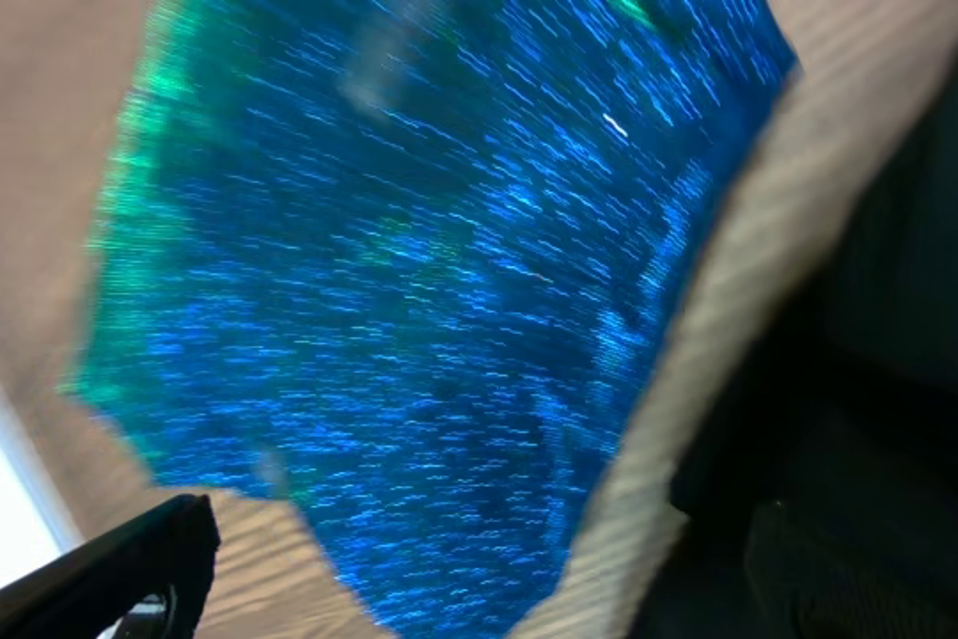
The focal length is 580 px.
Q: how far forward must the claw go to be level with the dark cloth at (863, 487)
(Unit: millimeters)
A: About 60 mm, forward only.
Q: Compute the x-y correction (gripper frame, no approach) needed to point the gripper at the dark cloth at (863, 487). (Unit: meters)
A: Move the gripper 0.111 m to the right and 0.043 m down.
